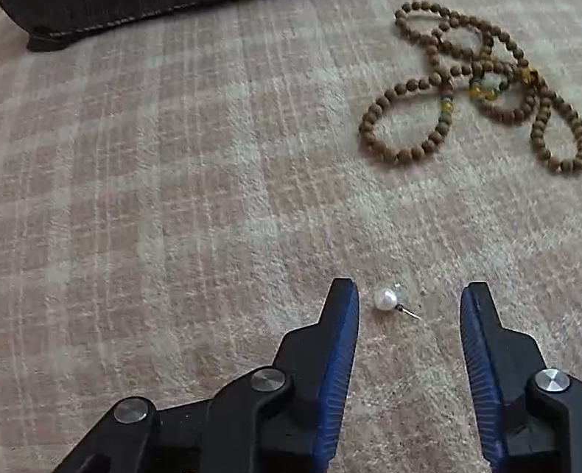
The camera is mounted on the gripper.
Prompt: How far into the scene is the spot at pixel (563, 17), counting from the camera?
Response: ~9.7 inches

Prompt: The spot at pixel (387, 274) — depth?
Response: ~7.0 inches

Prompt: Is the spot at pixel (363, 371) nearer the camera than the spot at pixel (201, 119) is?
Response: Yes

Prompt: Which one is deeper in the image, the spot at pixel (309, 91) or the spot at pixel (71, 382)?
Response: The spot at pixel (309, 91)

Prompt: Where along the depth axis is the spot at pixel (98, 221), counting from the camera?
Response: ~7.8 inches

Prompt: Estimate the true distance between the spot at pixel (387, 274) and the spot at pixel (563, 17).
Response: ~9.2 inches

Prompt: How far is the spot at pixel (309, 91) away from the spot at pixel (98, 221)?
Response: ~4.9 inches

